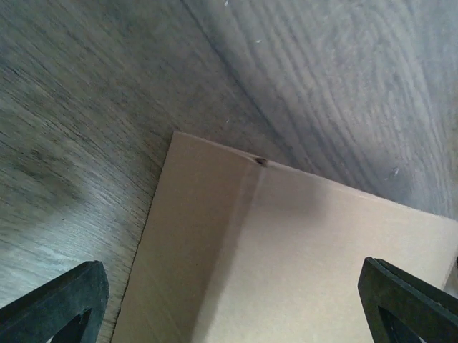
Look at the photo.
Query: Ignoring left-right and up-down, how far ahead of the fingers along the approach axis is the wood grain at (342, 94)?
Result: approx. 5.1 inches
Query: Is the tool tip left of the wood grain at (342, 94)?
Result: yes
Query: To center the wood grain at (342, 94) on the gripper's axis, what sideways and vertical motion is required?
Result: right: 3.0 inches, up: 1.6 inches
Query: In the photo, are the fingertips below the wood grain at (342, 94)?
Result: yes
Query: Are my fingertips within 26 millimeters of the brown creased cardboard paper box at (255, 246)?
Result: yes
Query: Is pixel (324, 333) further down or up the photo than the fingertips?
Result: down
